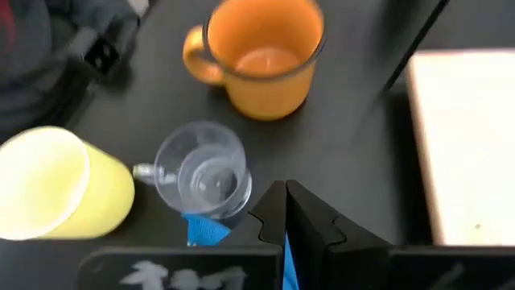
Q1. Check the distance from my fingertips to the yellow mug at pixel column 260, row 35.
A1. About 22.5 cm straight-line.

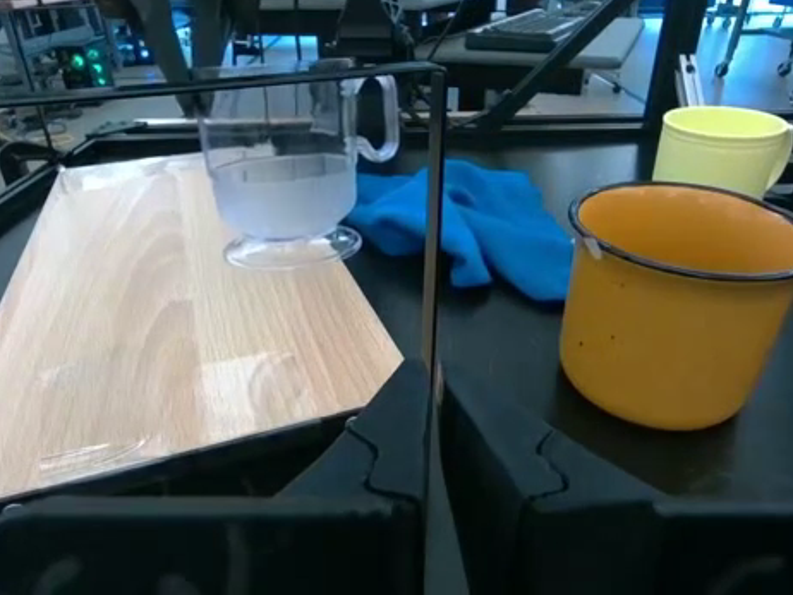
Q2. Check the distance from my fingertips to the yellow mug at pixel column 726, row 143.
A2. About 41.2 cm straight-line.

